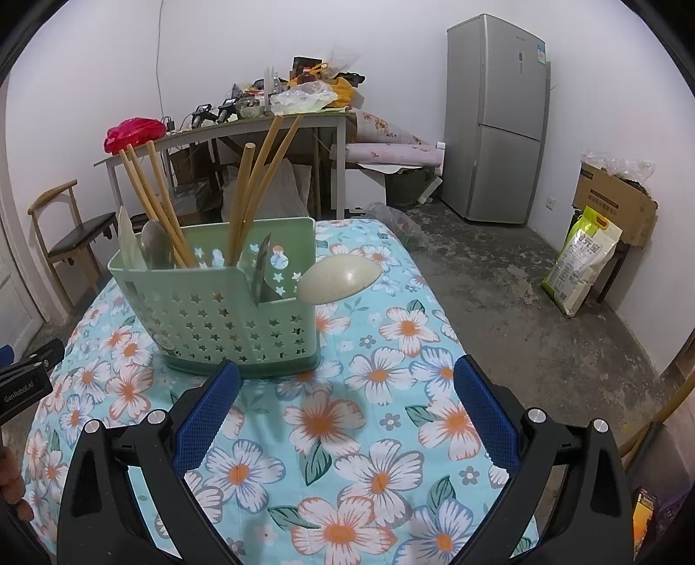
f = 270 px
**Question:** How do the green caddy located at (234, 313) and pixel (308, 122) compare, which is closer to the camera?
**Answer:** green caddy located at (234, 313)

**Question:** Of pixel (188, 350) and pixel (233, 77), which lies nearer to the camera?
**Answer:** pixel (188, 350)

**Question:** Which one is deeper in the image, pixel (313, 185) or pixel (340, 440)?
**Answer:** pixel (313, 185)

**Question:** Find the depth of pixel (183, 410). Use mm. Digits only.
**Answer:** 69

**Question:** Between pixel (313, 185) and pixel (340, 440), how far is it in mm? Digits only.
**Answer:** 1599

